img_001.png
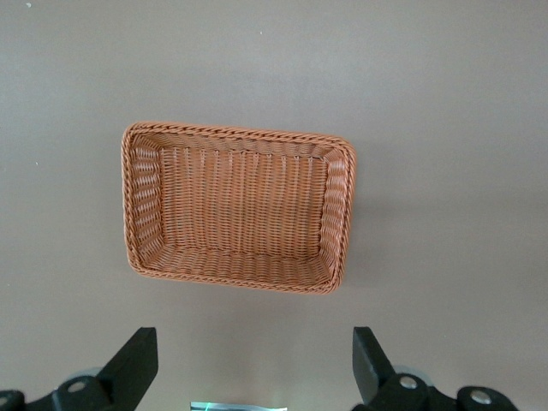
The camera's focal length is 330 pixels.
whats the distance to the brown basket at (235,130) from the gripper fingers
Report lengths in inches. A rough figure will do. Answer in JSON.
{"estimate_in": 13}
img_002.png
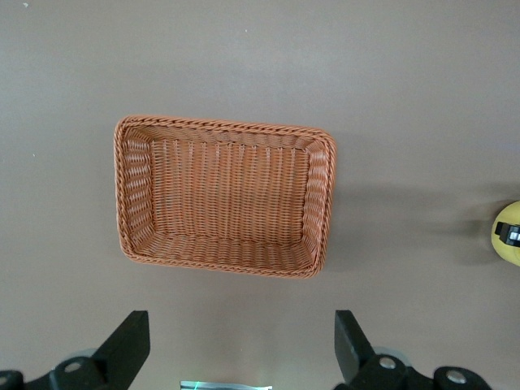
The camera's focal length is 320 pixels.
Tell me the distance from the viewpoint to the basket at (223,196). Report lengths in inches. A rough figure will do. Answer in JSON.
{"estimate_in": 22}
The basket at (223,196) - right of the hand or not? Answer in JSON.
{"estimate": false}
